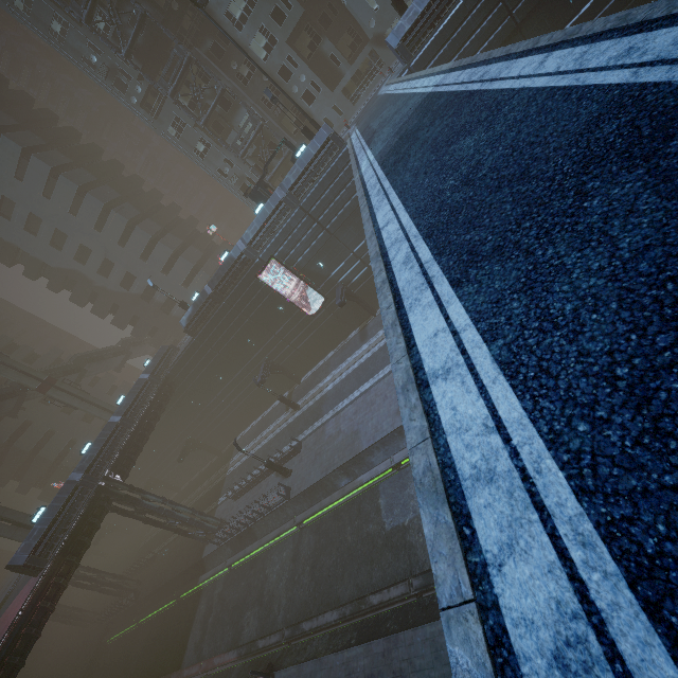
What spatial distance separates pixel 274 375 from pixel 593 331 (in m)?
37.6

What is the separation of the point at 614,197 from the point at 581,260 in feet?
2.30

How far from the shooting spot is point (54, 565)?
2319cm

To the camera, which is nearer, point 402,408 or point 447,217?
point 402,408

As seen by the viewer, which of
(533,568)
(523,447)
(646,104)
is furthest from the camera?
(646,104)

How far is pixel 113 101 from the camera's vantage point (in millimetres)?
61469

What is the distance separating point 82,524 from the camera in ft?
83.9

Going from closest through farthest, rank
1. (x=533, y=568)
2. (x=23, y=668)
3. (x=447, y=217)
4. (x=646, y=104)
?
(x=533, y=568)
(x=646, y=104)
(x=447, y=217)
(x=23, y=668)

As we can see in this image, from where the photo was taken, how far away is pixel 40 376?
39750 millimetres

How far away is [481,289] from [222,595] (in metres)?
35.4

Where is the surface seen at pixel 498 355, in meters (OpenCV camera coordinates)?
(1.45, 0.15, 3.08)

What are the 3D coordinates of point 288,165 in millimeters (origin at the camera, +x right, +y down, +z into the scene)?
(-5794, -19943, 39031)

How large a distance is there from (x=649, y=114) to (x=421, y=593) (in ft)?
61.7

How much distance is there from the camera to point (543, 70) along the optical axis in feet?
18.7

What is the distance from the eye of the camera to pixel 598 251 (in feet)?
9.43

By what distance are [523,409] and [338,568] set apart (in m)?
22.6

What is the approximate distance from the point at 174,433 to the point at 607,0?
56.3 meters

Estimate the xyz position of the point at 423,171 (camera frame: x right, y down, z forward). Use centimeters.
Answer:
(190, -380, 766)

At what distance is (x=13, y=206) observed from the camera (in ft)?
138

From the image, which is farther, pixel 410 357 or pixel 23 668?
pixel 23 668

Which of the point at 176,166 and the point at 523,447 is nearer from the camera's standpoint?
the point at 523,447

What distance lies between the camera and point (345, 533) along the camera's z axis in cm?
2181

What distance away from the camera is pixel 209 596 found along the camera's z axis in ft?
99.5
